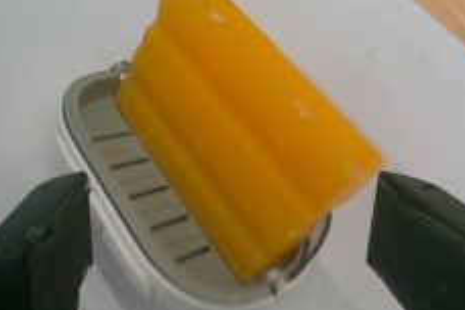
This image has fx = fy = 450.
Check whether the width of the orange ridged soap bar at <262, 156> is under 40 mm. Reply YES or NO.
NO
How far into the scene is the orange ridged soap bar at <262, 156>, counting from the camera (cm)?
The depth is 16.5 cm.
